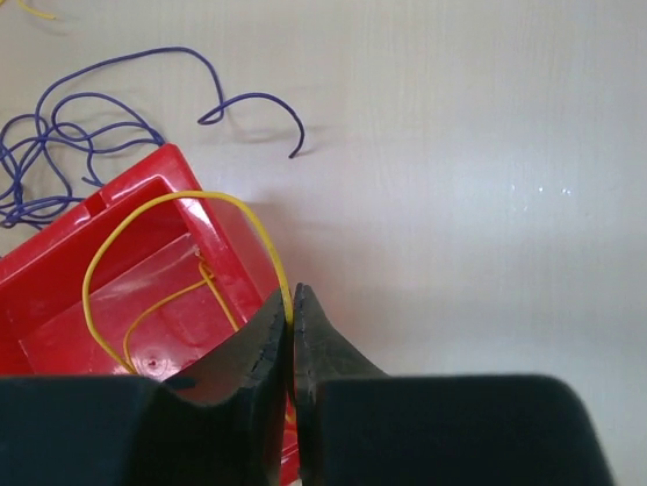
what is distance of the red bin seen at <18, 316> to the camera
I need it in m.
0.201 metres
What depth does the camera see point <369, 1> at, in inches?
8.9 inches
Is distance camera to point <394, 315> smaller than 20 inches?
yep
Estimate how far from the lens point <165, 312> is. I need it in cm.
22.9 centimetres
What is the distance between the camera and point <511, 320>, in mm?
220 millimetres
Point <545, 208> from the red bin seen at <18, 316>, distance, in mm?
248 millimetres
